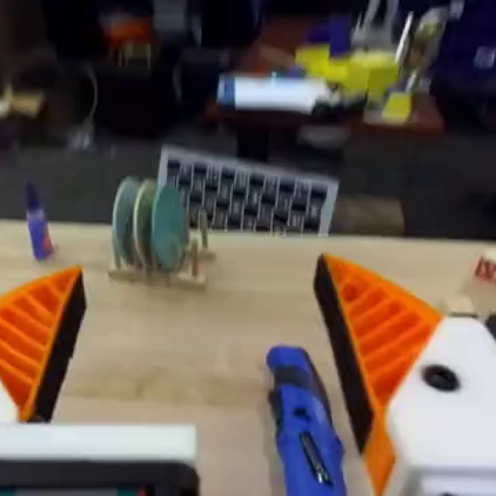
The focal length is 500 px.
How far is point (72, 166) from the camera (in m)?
3.085
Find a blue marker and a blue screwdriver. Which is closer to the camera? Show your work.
Blue marker: at (37, 225), depth: about 67.4 cm
Blue screwdriver: at (307, 441), depth: about 41.5 cm
Compare the depths: 41.5 < 67.4
Answer: blue screwdriver
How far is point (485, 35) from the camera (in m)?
3.277
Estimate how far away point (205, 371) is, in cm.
53.2
